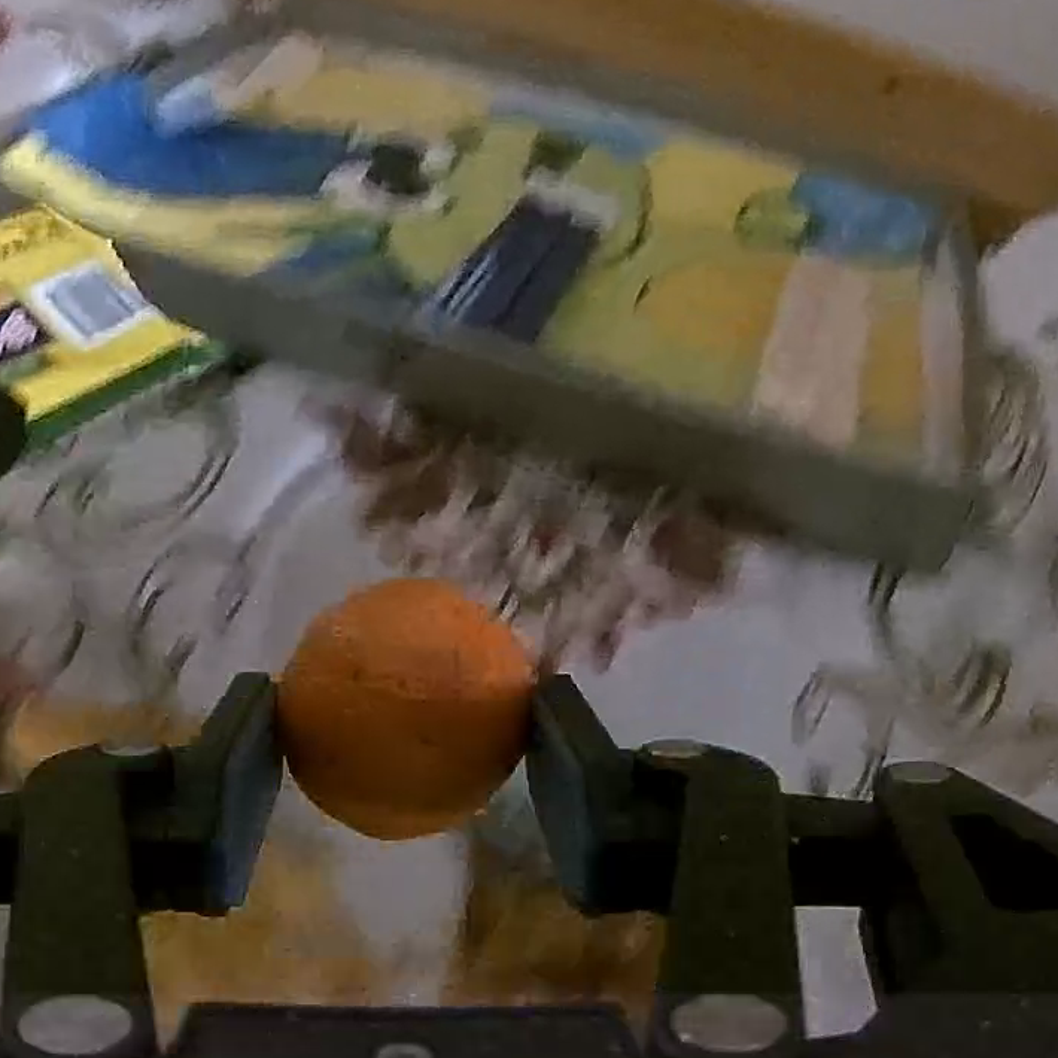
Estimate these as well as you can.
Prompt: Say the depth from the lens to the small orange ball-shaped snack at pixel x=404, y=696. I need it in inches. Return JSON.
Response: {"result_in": 5.2}

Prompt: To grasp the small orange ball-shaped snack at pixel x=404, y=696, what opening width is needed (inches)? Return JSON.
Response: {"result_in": 1.2}

